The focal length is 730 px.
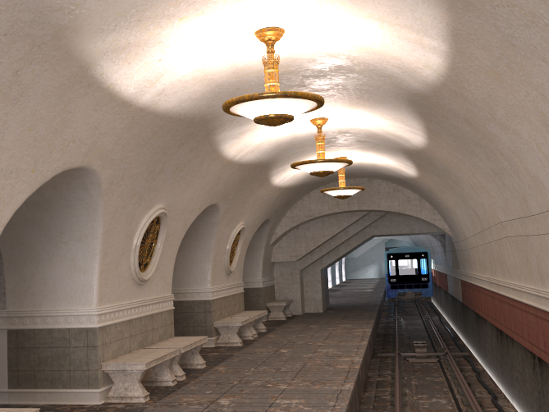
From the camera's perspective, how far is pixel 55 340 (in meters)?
9.34

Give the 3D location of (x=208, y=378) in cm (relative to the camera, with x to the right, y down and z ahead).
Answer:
(-101, 261, 1098)

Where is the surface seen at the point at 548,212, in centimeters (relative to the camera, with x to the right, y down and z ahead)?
(293, 6, 805)

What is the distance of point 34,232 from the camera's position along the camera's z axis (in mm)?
9251

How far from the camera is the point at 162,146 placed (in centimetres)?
946

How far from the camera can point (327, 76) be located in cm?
916

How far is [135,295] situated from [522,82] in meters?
6.65

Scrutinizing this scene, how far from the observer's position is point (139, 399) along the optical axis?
30.2 ft

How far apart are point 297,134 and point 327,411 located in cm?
588

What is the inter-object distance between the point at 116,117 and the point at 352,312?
657 inches

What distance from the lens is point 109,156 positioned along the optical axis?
8.29 m

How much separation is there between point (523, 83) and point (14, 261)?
6.67 m

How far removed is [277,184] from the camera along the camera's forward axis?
1718 centimetres

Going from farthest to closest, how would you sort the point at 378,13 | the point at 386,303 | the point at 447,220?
the point at 386,303
the point at 447,220
the point at 378,13

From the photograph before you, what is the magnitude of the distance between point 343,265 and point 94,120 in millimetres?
49336

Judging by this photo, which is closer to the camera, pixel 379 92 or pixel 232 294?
pixel 379 92

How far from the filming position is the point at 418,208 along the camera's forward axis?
21.1 metres

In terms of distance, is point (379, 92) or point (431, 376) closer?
point (379, 92)

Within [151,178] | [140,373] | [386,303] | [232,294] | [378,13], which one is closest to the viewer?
[378,13]

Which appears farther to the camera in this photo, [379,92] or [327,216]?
[327,216]

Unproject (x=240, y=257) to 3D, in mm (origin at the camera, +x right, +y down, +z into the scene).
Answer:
(-853, 1262, 17904)

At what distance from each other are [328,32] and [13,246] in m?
5.04

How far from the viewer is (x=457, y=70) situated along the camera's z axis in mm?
6978
